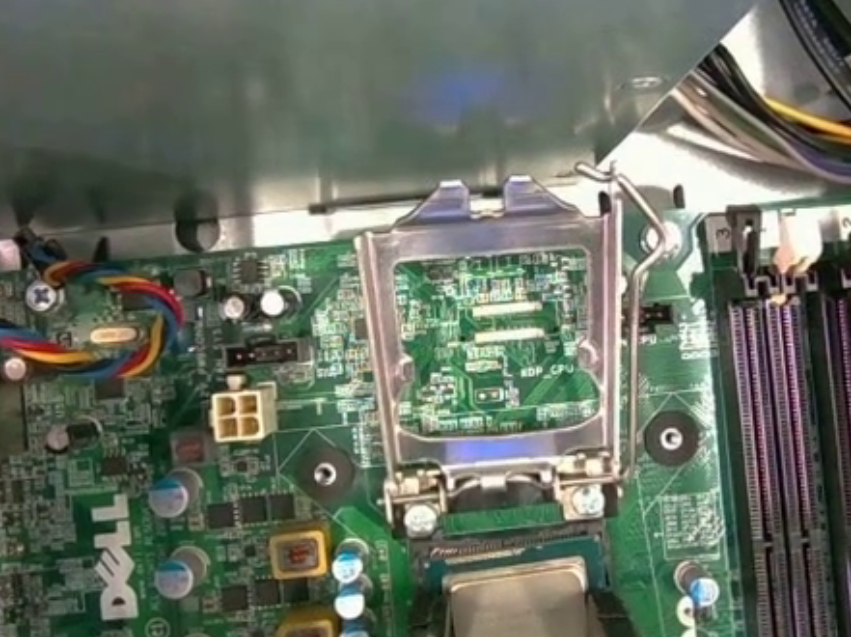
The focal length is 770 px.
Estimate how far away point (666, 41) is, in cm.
8.3
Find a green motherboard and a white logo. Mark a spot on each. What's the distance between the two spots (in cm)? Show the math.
Green motherboard: at (493, 325), depth ~ 16.6 cm
White logo: at (118, 601), depth ~ 16.2 cm
Difference across the image ~ 9.9 cm
Depth difference = 16.6 - 16.2 = 0.4 cm
Total distance = sqrt(difference across the image**2 + depth difference**2) = sqrt(9.9**2 + 0.4**2) = 9.9 cm
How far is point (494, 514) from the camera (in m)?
0.164
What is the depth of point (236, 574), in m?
0.163
